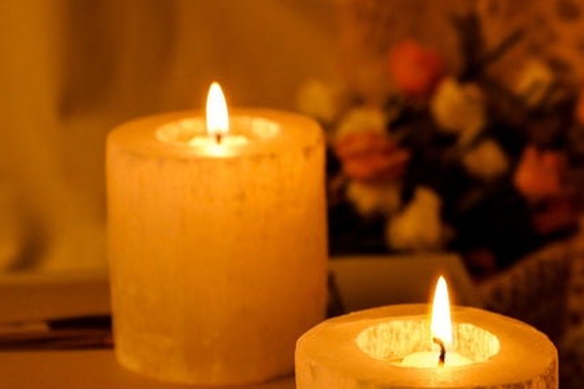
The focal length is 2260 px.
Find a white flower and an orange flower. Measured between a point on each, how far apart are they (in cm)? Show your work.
White flower: at (418, 224), depth ≈ 88.4 cm
Orange flower: at (371, 157), depth ≈ 89.6 cm
Difference across the image ≈ 3.3 cm
Depth difference = 89.6 - 88.4 = 1.2 cm
Distance = sqrt(difference across the image^2 + depth difference^2) = sqrt(3.3^2 + 1.2^2) = 3.5 cm
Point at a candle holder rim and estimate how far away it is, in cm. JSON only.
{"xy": [457, 378], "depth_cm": 60.3}
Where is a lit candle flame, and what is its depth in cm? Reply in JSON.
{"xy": [442, 317], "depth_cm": 62.9}
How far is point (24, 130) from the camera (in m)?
1.018
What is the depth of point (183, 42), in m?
1.046
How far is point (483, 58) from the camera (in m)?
0.949
